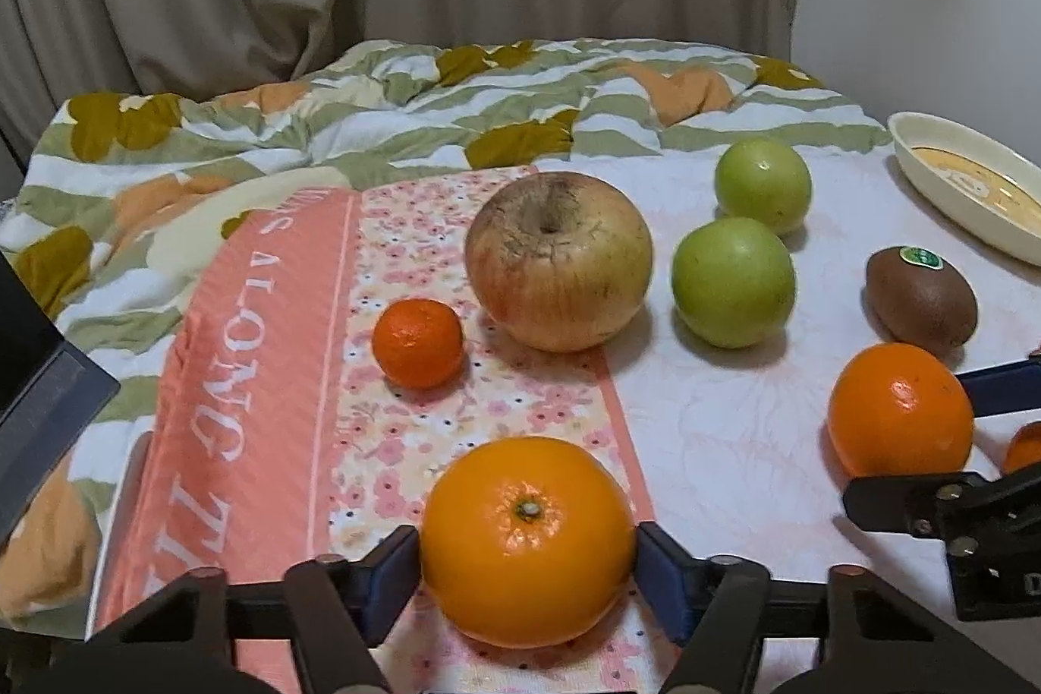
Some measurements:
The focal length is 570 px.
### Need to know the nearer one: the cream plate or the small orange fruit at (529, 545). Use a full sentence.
Weighing the cream plate against the small orange fruit at (529, 545) for camera distance, the nearer is the small orange fruit.

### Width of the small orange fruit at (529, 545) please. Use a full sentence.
The small orange fruit at (529, 545) is approximately 5.4 cm in width.

